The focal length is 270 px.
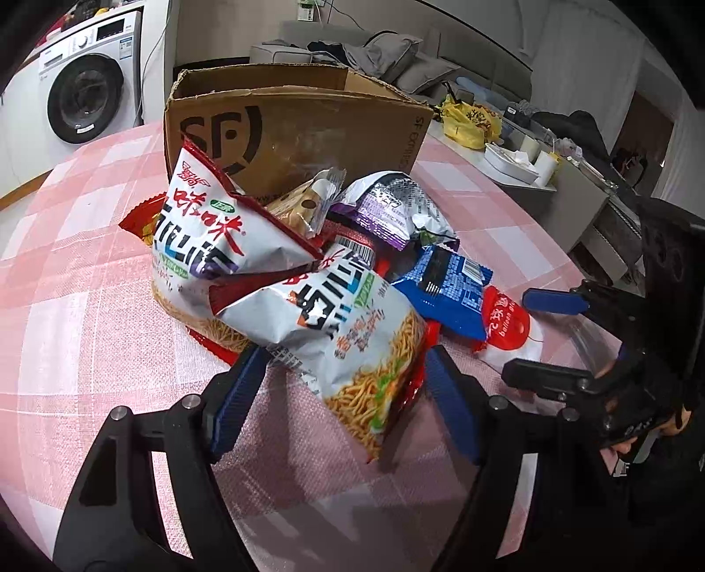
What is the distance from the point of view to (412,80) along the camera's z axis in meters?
1.846

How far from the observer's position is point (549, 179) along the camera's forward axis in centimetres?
115.1

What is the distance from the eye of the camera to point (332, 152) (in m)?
0.286

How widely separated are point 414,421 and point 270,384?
10.5 cm

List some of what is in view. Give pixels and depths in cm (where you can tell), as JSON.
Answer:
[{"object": "silver crumpled bag", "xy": [392, 203]}, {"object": "open cardboard box", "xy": [309, 128], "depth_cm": 24.6}, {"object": "pink checked table", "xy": [88, 335]}, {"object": "blue packet", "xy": [445, 291]}, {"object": "noodle-snack bag", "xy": [348, 335]}]

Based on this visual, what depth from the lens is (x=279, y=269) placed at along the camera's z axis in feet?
0.408

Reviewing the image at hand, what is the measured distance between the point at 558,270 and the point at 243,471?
50.9 cm

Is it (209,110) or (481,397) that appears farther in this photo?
(209,110)

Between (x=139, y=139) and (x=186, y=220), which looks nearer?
(x=186, y=220)

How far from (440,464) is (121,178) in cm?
53.2

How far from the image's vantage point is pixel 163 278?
0.388 ft

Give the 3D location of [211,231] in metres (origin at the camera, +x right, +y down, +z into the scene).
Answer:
(-0.061, -0.022, 0.112)

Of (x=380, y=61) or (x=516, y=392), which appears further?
(x=380, y=61)

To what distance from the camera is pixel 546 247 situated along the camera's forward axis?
40.3cm

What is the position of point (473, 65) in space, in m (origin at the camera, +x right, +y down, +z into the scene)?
(1.619, -2.699, 2.354)

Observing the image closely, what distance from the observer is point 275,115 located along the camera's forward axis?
0.705ft

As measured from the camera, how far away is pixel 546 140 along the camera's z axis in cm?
139.2

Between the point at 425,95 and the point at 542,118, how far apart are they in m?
1.437
